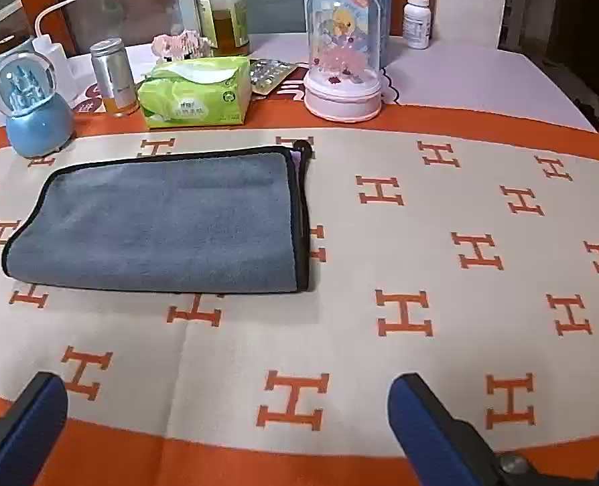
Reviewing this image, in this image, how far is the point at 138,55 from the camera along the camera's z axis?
0.724 metres

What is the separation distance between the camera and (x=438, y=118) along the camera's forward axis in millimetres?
533

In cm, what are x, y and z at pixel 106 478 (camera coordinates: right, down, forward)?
(-13.1, 17.0, 23.3)

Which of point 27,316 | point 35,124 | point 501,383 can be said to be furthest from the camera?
point 35,124

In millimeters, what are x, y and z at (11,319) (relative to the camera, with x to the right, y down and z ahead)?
(-274, 73, 318)

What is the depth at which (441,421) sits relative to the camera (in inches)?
3.60

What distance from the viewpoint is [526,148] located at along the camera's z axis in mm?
499

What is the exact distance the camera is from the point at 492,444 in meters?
0.257

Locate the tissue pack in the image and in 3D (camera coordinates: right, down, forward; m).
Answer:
[196,94], at (-0.122, -0.186, 0.476)

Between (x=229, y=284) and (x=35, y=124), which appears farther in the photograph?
(x=35, y=124)

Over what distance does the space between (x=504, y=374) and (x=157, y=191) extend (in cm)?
37.8

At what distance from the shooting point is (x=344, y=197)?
425 millimetres

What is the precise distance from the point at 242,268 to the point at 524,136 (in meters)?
0.456

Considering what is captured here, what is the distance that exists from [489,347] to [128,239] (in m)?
0.341

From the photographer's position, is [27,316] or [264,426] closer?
[264,426]

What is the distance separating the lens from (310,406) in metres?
0.281

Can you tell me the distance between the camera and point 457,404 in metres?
0.280

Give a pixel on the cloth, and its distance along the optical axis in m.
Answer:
[226,482], 0.241 m

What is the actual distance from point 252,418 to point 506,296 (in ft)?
0.814
